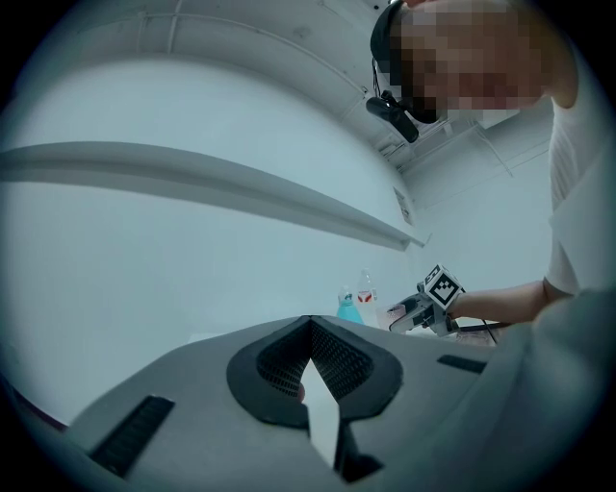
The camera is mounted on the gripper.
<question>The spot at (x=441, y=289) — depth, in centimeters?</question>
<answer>24 centimeters</answer>
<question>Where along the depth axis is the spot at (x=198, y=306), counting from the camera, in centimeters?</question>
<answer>49 centimeters</answer>
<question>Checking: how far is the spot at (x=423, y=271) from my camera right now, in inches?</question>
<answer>78 inches</answer>
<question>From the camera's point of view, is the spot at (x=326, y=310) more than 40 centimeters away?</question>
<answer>yes</answer>
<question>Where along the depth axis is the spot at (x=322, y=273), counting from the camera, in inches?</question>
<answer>35 inches</answer>
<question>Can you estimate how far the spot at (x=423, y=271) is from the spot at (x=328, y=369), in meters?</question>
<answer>2.67 meters</answer>
